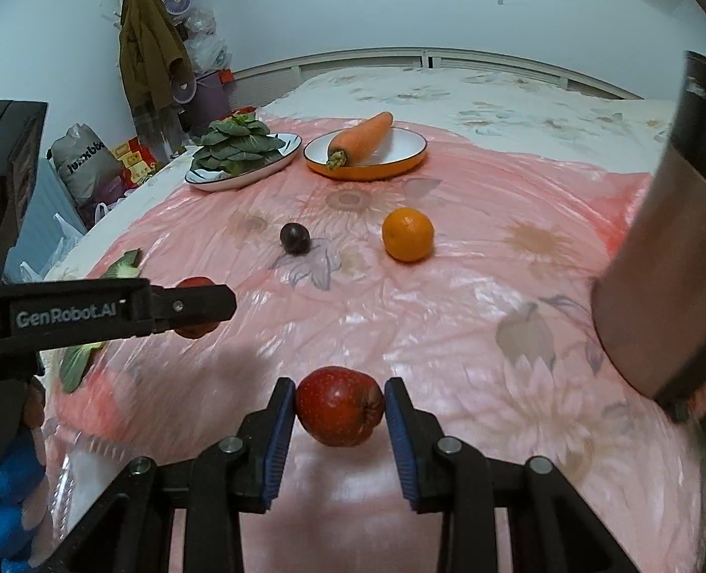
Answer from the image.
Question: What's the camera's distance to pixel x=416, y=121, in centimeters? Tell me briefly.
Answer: The range from the camera to pixel x=416, y=121 is 51 centimeters.

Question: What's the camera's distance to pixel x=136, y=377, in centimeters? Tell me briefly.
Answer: The range from the camera to pixel x=136, y=377 is 19 centimeters.

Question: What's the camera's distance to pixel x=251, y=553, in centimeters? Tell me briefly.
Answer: The range from the camera to pixel x=251, y=553 is 11 centimeters.

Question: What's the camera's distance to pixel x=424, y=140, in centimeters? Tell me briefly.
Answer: The range from the camera to pixel x=424, y=140 is 40 centimeters.

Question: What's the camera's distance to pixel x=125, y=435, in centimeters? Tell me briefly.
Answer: The range from the camera to pixel x=125, y=435 is 16 centimeters.

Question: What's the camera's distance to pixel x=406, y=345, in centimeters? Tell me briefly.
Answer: The range from the camera to pixel x=406, y=345 is 19 centimeters.

